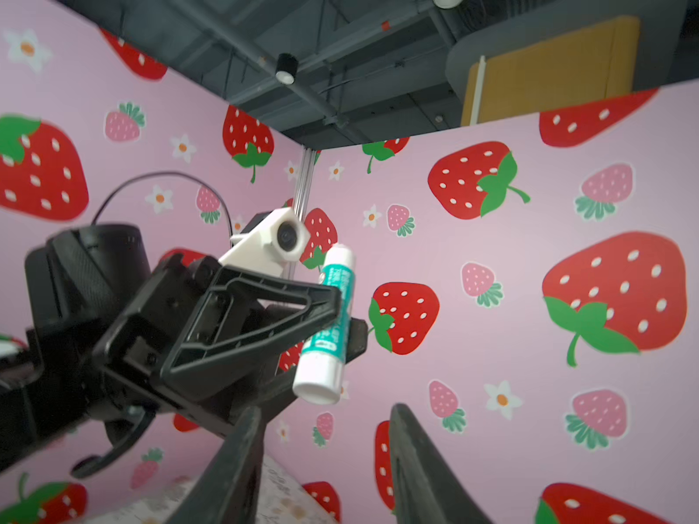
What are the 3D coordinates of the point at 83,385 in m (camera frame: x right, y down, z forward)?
(-0.185, 0.080, 0.188)

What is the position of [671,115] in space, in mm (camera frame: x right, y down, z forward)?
(489, -209, 489)

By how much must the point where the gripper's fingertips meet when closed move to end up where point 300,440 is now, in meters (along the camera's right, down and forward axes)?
(-0.138, 0.430, 0.749)

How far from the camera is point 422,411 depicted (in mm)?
650

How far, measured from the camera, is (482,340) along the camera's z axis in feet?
1.973

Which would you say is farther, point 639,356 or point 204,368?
point 639,356

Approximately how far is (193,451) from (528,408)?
82.2 cm

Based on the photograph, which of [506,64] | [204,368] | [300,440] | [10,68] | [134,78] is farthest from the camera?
[506,64]

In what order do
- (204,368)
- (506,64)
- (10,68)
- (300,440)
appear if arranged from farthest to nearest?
(506,64) → (300,440) → (10,68) → (204,368)

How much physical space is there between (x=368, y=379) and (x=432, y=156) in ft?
1.758

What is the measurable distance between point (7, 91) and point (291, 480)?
1015 mm

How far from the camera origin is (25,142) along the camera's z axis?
475mm

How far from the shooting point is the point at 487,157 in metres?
0.649

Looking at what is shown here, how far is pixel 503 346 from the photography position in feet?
1.897

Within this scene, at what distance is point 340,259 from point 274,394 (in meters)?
0.072

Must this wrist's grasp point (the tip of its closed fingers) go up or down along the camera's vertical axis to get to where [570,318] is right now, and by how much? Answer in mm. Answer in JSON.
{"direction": "down", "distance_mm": 39}

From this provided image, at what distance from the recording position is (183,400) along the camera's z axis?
13.3cm

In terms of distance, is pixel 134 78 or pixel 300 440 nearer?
pixel 134 78

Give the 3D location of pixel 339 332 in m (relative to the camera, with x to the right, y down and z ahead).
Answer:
(-0.005, 0.028, 0.126)

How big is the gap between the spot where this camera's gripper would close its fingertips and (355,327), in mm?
52

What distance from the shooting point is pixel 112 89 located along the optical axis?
1.847 ft

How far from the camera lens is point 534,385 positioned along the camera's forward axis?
21.26 inches

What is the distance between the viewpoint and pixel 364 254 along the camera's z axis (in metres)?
0.805

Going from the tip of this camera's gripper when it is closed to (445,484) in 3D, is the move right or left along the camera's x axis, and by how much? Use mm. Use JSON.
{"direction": "right", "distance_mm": 29}

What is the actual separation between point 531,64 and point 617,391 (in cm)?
186.5

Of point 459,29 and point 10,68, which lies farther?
point 459,29

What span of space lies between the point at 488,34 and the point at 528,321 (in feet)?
6.508
